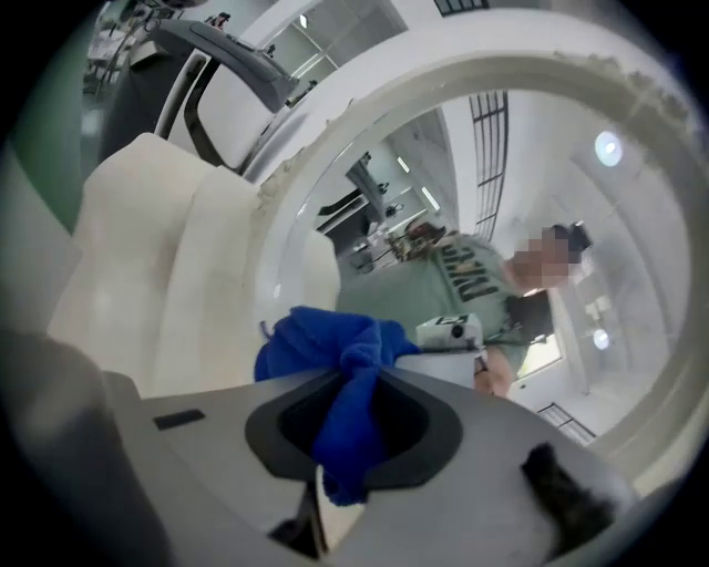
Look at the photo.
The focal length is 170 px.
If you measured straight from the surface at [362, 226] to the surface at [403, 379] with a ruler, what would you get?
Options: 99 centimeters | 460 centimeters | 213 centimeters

99 centimeters

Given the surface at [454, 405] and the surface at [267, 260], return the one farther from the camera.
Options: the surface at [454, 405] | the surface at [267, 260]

the surface at [267, 260]

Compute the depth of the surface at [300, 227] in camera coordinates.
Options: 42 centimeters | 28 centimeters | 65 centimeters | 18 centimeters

28 centimeters

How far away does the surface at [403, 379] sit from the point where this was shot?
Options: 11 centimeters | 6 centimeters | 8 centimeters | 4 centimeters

8 centimeters

